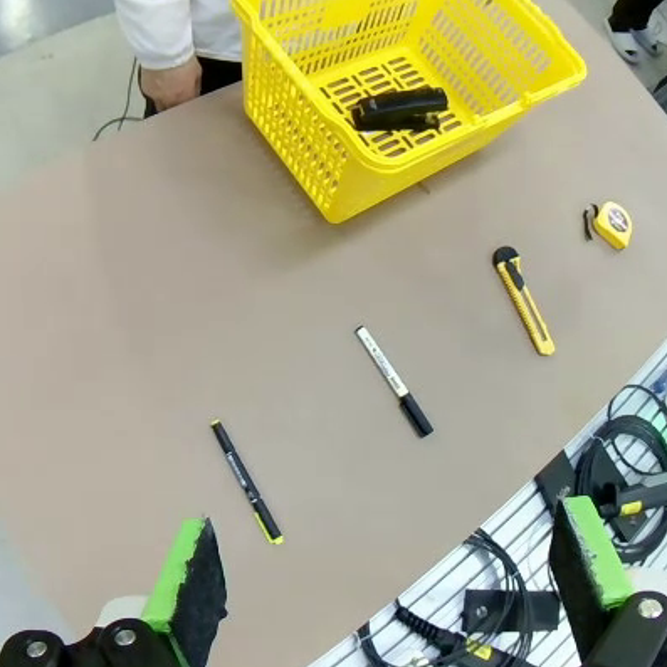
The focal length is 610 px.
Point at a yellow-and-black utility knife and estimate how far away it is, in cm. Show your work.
Location: (525, 298)
Edge pixels: (499, 247), (552, 353)
Apparent span = sqrt((552 - 499)^2 + (353 - 247)^2) = 119 px
Actual span: about 14.5 cm
Depth = focal length * actual span / apparent span = 610 * 14.5 / 119 = 74.3 cm
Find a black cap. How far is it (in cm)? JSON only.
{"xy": [415, 415], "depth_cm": 63.8}
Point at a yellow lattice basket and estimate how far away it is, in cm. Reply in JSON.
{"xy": [400, 61], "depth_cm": 78.9}
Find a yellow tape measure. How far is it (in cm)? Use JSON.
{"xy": [610, 222], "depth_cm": 79.2}
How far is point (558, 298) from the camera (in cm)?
75.0
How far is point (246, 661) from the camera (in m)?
0.522
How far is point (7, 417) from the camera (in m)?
0.527
